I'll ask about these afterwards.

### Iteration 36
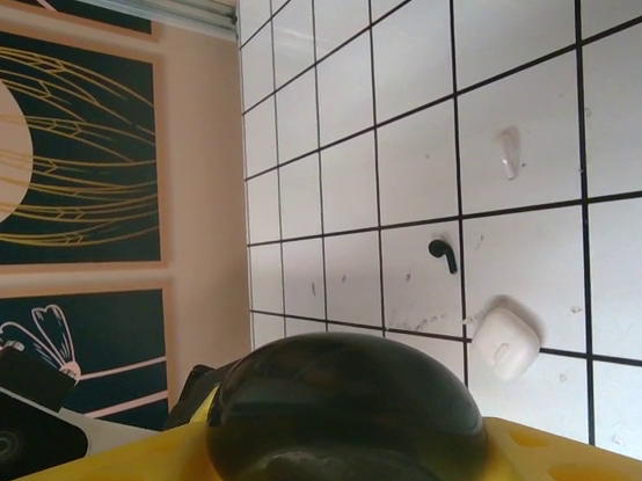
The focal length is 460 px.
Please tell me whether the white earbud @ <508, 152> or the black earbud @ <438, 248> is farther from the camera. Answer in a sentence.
In terms of distance to the camera, between the white earbud @ <508, 152> and the black earbud @ <438, 248> the larger belongs to the black earbud.


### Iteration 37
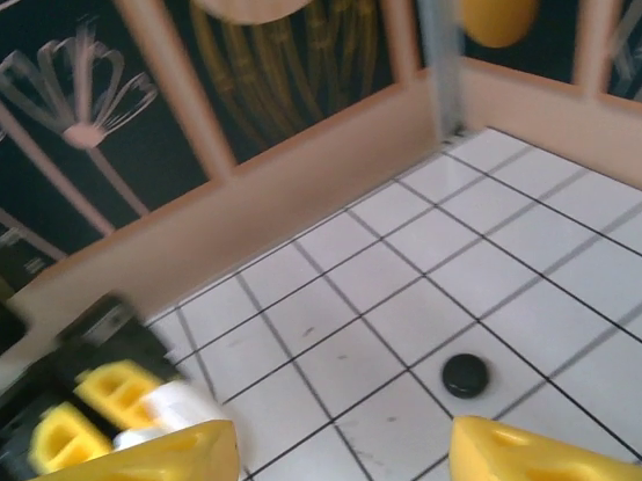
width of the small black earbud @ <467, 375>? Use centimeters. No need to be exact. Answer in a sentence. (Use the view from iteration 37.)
To fit around the small black earbud @ <467, 375>, the fingers should spread 5 cm.

